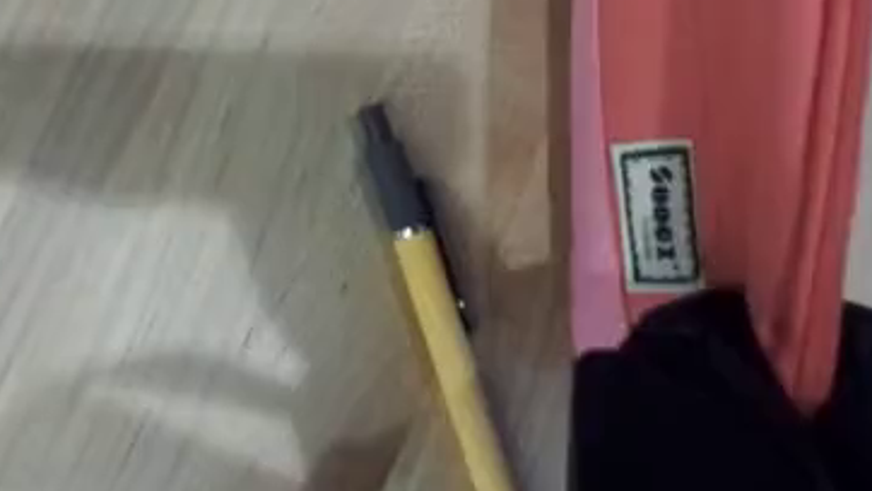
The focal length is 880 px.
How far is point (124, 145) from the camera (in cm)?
20.4
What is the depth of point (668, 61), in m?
0.192
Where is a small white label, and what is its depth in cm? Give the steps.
Pixel: (654, 184)
Edge pixels: (620, 219), (694, 213)
Apparent span = sqrt((694 - 620)**2 + (219 - 213)**2) = 74 px
True span ~ 1.7 cm
Distance from the camera = focal length * true span / apparent span = 880 * 1.7 / 74 = 20.2 cm
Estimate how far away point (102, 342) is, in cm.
20.3
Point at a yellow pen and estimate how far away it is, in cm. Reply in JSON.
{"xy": [403, 203], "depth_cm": 22.0}
